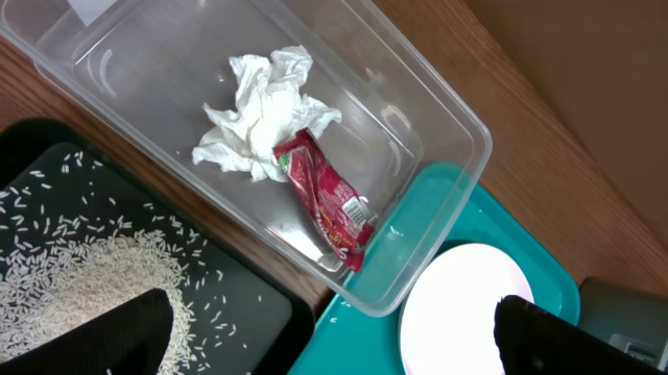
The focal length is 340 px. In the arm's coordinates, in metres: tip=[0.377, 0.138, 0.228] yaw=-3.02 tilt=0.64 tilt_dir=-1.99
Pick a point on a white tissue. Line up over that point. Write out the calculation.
White tissue: pixel (275, 113)
Where the gripper would land: (242, 243)
Error right in the picture ≈ 0.016 m
Error up in the picture ≈ 0.110 m
Picture right, in the arm's axes = (cos(yaw), sin(yaw)) = (cos(-3.02), sin(-3.02)) = (-0.993, -0.121)
Picture up, in the arm's axes = (-sin(yaw), cos(yaw)) = (0.121, -0.993)
Move = error right * picture right + error up * picture up = 0.016 * (-0.993, -0.121) + 0.110 * (0.121, -0.993) = (-0.003, -0.111) m
New position = tip + move = (0.377, 0.138) + (-0.003, -0.111) = (0.374, 0.027) m
Length of the move = sqrt((-0.003)^2 + (-0.111)^2) = 0.111 m
Already lined up (within 0.02 m)? 0.111 >= 0.02, so no
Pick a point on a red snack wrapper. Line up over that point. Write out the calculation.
Red snack wrapper: pixel (330, 198)
Where the gripper would land: (242, 243)
Error right in the picture ≈ 0.074 m
Error up in the picture ≈ 0.043 m
Picture right, in the arm's axes = (cos(yaw), sin(yaw)) = (cos(-3.02), sin(-3.02)) = (-0.993, -0.121)
Picture up, in the arm's axes = (-sin(yaw), cos(yaw)) = (0.121, -0.993)
Move = error right * picture right + error up * picture up = 0.074 * (-0.993, -0.121) + 0.043 * (0.121, -0.993) = (-0.068, -0.052) m
New position = tip + move = (0.377, 0.138) + (-0.068, -0.052) = (0.309, 0.086) m
Length of the move = sqrt((-0.068)^2 + (-0.052)^2) = 0.086 m
Already lined up (within 0.02 m)? 0.086 >= 0.02, so no
